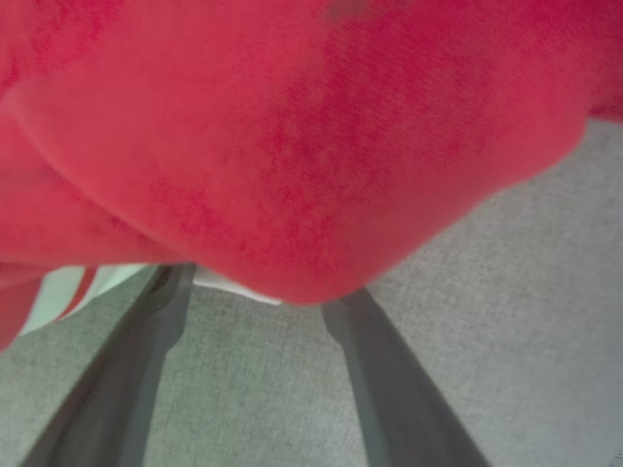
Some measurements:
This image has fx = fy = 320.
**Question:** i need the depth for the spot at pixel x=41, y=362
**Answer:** That's 0.082 m.

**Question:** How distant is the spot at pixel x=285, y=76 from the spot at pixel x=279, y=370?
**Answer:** roughly 0.078 m

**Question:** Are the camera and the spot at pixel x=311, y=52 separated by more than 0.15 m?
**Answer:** no

